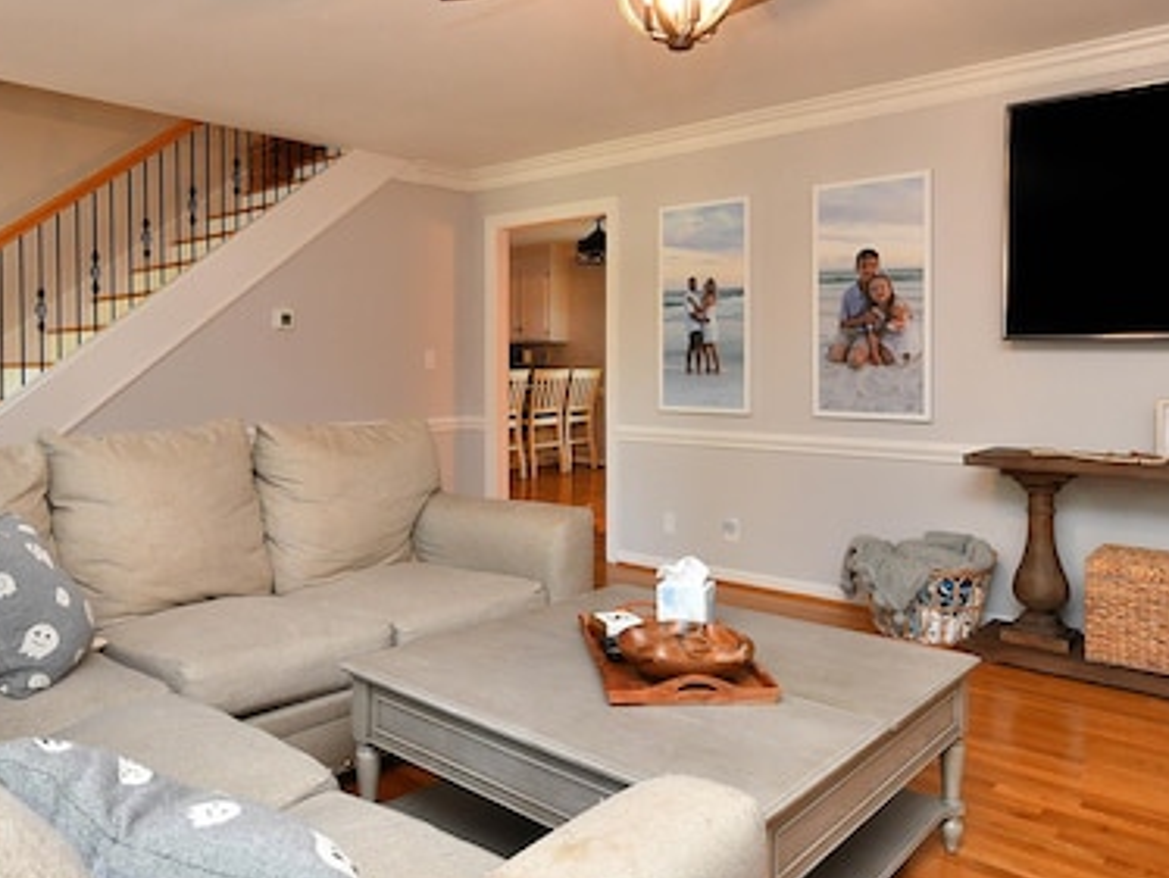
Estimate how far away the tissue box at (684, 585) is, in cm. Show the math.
Edge pixels: (686, 556), (686, 623)
Real size ~ 14.9 cm
Size in the image = 623 - 556 = 67 px
Focal length ~ 930 px
Depth = focal length * real size / size in the image = 930 * 14.9 / 67 = 206.8 cm
